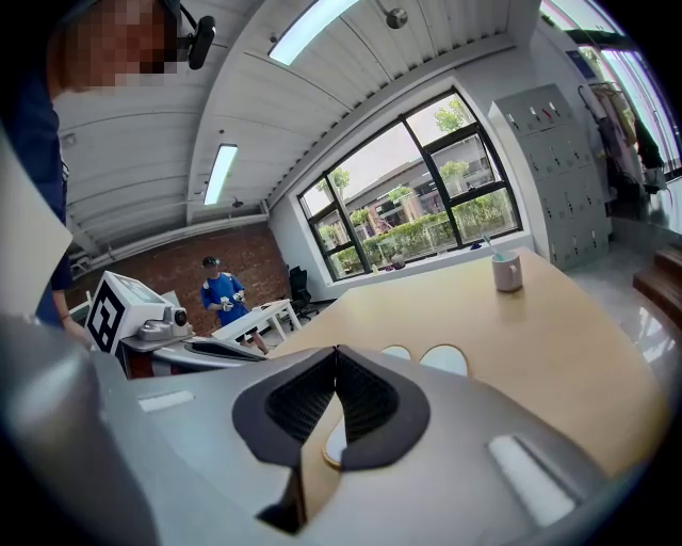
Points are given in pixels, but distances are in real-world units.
How far does the spot at x=211, y=154 sit from the spot at x=439, y=206? Tell me briefly.
Answer:
My estimate is 10.6 ft.
Can you estimate how far the spot at x=486, y=225 is from the spot at x=220, y=236? Tell me briefly.
Answer:
~15.7 ft
How far is the spot at x=472, y=247 from where the picture was taken? Tell me briefly.
Answer:
I'd estimate 5.7 ft.
Compare the depth of the spot at x=247, y=212 and the spot at x=486, y=225. Which is farther? Tell me briefly.
Answer:
The more distant is the spot at x=247, y=212.
how far the spot at x=472, y=247 from the spot at x=247, y=212
Tell me briefly.
Answer:
About 14.3 ft.
Tell me the distance from the viewpoint to the spot at x=439, y=206. Tell me briefly.
Answer:
The spot at x=439, y=206 sits about 6.8 ft away.
how far away is the spot at x=220, y=236 from the camera in this shot
Tell me briefly.
Answer:
The spot at x=220, y=236 sits about 9.8 ft away.
the depth at the spot at x=461, y=150? Tell me briefly.
Answer:
That's 5.1 ft.
